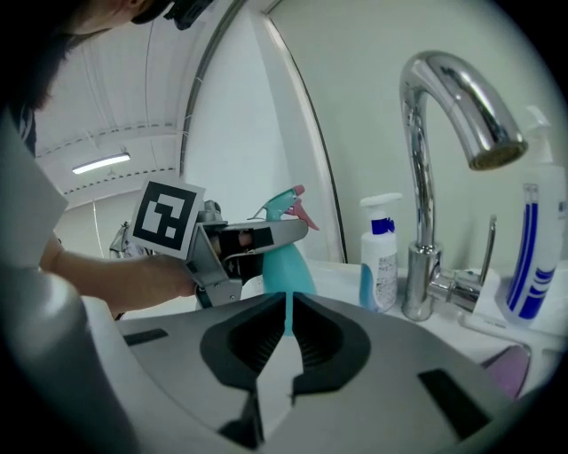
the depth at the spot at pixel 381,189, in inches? 13.2
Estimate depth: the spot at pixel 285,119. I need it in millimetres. 343
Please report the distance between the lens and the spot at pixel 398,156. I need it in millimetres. 276
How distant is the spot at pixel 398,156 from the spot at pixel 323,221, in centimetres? 29.6
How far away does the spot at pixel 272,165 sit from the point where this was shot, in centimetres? 37.6
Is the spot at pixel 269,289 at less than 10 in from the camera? Yes
